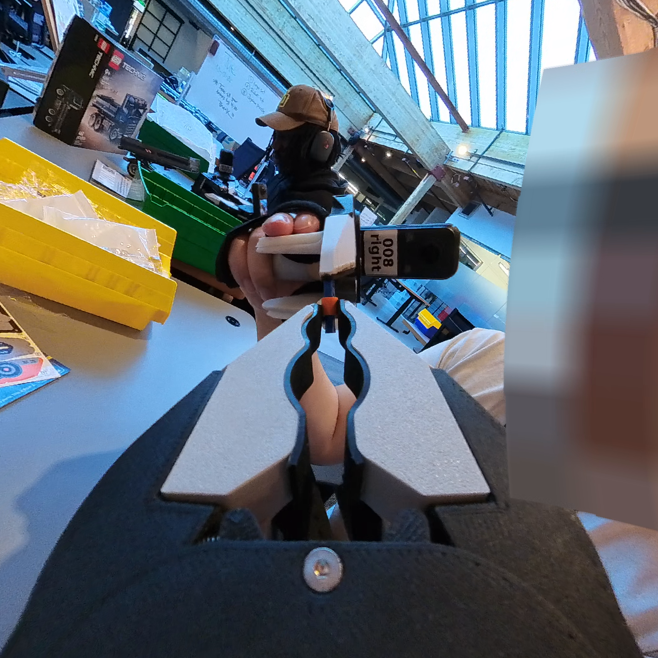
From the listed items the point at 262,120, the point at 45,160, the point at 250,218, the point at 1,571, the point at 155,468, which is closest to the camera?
the point at 155,468

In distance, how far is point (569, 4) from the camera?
12.765 ft

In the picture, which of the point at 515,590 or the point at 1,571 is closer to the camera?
the point at 515,590

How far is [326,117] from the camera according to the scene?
46.46 inches

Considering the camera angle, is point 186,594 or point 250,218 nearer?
point 186,594

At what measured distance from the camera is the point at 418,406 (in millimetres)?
82

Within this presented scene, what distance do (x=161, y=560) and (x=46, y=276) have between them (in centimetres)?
49.5

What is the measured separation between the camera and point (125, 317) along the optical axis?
48.1cm

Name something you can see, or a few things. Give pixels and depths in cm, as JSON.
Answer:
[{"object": "yellow bin", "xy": [63, 273], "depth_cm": 42.1}, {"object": "black box", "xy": [97, 96], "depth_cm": 84.2}]

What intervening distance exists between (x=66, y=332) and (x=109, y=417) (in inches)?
5.34

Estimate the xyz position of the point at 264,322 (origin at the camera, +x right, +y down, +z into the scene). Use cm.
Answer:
(-6.1, -0.6, 31.6)

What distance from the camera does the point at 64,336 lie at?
40.7 centimetres

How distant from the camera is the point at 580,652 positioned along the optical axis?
0.041 m

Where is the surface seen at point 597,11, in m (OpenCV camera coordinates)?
(1.676, -1.978, 2.109)

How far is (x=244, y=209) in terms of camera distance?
107.0 centimetres

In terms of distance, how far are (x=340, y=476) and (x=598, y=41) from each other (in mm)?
3265

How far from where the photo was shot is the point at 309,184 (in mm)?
1094

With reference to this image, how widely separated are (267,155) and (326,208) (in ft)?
5.452
